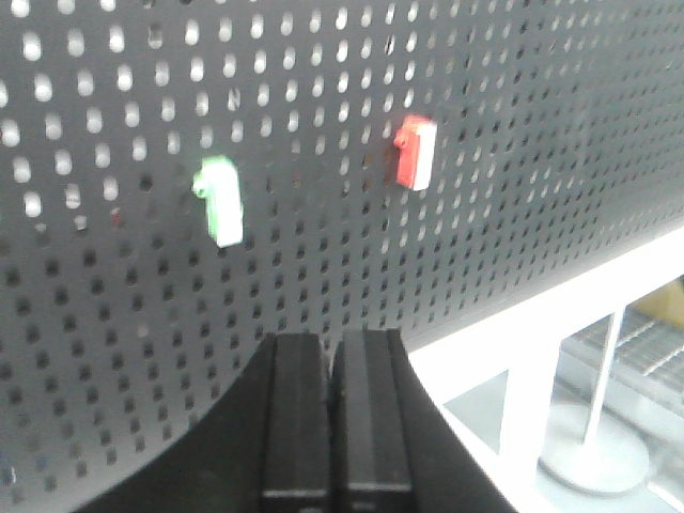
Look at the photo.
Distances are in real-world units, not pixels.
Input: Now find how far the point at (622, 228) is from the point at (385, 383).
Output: 50.8 cm
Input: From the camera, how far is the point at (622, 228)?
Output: 51.5 cm
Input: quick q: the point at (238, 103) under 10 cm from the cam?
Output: no
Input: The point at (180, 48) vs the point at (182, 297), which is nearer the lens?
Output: the point at (180, 48)
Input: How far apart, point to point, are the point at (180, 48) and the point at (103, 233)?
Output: 9.2 cm
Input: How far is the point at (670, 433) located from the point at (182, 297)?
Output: 140.3 cm
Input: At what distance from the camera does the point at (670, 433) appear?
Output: 126.6 cm
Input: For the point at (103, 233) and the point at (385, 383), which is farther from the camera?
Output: the point at (103, 233)
